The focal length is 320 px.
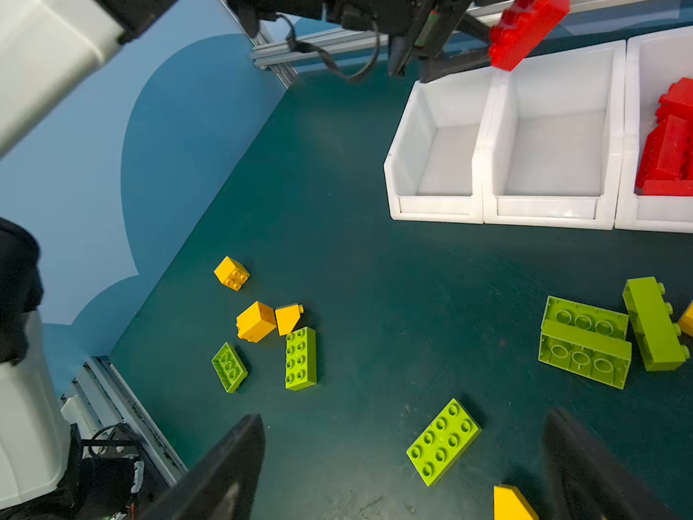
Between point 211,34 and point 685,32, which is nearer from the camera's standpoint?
point 685,32

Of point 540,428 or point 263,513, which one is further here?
point 263,513

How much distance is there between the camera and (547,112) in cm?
37.3

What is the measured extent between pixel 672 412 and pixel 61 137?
859 millimetres

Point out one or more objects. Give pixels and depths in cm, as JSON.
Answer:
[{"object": "counter", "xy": [376, 232], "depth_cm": 45.6}]

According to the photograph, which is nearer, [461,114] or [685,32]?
[685,32]

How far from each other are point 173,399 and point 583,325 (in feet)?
1.813

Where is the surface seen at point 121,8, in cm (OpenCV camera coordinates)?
(-11.8, -12.5, 18.6)

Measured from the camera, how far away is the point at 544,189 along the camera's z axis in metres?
0.345

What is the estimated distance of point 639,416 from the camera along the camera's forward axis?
0.226 m

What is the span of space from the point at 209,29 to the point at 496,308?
76.0 centimetres

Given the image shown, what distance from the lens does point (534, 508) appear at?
9.40 inches

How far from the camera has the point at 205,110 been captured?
0.720 m

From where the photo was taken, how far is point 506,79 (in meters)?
0.348

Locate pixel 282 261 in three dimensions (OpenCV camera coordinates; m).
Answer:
(-0.098, 0.001, 0.535)

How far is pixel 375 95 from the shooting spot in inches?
24.31

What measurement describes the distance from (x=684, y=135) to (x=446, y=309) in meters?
0.275

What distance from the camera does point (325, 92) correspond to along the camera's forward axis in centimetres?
72.7
